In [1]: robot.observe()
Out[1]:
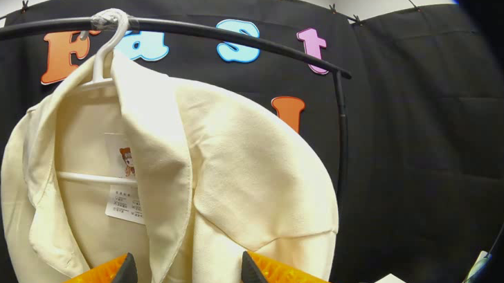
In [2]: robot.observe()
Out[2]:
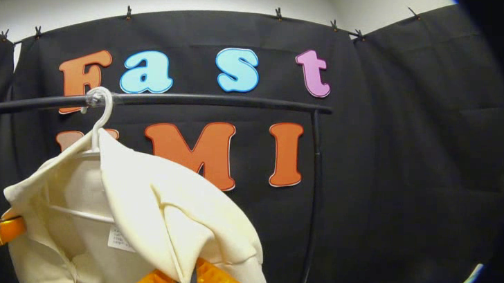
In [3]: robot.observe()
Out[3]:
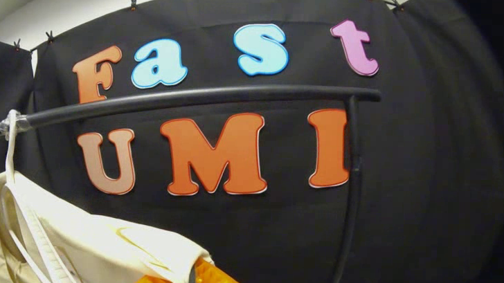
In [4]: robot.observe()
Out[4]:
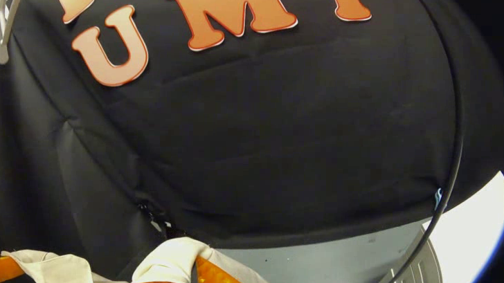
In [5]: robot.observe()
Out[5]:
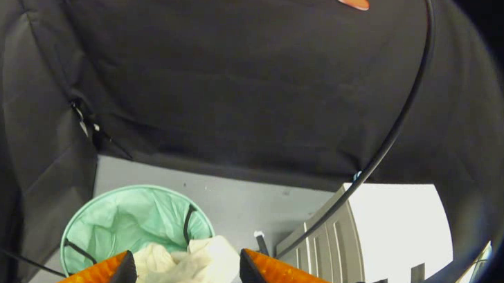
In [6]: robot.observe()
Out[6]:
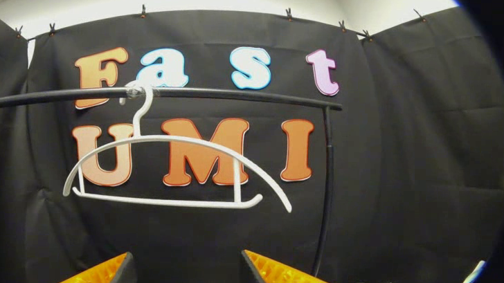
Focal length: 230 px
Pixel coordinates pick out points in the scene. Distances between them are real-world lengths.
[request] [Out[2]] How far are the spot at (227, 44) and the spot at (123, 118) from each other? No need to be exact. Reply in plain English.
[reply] About 62 cm, straight-line.
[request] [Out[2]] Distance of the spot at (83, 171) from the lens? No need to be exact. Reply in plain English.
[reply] 20 cm.
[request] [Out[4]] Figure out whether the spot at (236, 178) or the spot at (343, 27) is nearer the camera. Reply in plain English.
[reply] It looks like the spot at (343, 27) is nearer.
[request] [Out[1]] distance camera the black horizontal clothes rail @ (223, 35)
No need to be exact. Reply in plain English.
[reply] Somewhere near 25 cm.
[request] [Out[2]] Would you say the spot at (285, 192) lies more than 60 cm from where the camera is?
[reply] yes
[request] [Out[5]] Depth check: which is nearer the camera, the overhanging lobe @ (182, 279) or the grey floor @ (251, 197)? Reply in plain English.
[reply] Closer: the overhanging lobe
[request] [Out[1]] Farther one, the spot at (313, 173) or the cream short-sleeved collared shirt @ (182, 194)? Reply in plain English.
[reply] Probably the spot at (313, 173).
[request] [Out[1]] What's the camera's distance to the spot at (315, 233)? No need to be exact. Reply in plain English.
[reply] Its depth is about 14 cm.
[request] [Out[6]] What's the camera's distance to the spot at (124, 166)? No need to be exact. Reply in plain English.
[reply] 81 cm.
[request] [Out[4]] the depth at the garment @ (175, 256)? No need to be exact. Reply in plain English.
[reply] That's 12 cm.
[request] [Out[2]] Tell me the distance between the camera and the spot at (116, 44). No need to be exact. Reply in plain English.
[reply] 81 cm, roughly.
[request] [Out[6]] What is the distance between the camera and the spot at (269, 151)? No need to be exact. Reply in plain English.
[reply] The spot at (269, 151) sits about 97 cm away.
